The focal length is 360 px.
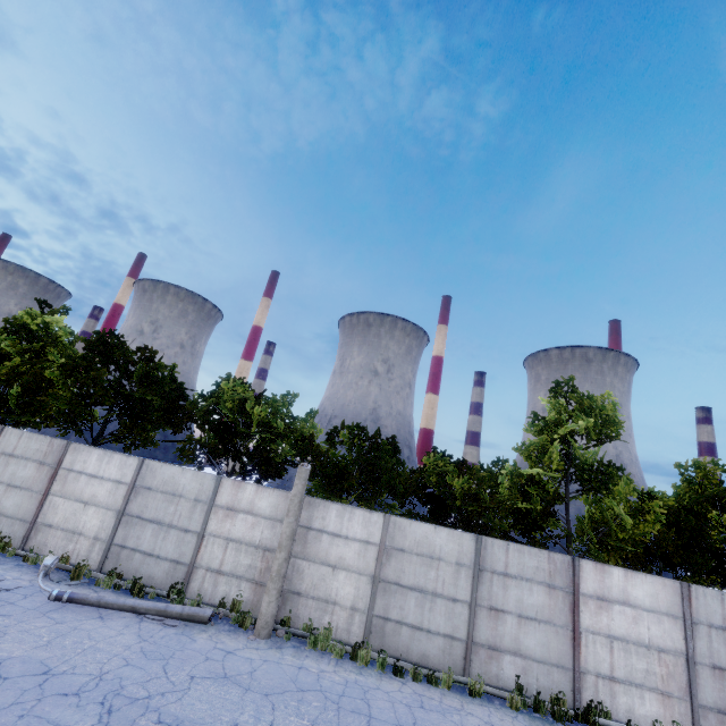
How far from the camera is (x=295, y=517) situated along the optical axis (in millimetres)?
10922

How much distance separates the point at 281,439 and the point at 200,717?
11549mm

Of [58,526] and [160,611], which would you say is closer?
[160,611]

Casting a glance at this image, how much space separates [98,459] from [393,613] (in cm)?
1142

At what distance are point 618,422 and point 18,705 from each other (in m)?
17.5

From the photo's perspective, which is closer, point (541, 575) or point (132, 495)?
point (541, 575)

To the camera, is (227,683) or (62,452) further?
(62,452)

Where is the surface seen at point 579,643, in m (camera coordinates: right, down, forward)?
(6.06, 7.87, 10.18)

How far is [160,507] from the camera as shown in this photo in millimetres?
12406

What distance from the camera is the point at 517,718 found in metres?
8.74

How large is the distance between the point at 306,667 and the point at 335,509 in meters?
4.02

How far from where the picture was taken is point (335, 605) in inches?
432

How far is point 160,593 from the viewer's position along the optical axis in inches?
440

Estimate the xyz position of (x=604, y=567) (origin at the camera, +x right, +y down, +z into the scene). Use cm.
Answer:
(719, 610, 1082)

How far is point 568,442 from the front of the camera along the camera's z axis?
14250 mm

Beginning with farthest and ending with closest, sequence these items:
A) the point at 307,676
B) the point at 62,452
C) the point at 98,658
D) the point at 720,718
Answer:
the point at 62,452, the point at 720,718, the point at 307,676, the point at 98,658

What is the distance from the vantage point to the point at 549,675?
1001 cm

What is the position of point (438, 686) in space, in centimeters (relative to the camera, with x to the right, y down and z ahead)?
(194, 834, 935)

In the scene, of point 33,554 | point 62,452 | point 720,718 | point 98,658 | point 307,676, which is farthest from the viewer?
point 62,452

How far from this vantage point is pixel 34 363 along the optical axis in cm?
1869

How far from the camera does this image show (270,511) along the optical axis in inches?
475

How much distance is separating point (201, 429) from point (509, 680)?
16811mm

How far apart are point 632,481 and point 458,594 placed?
8028 mm
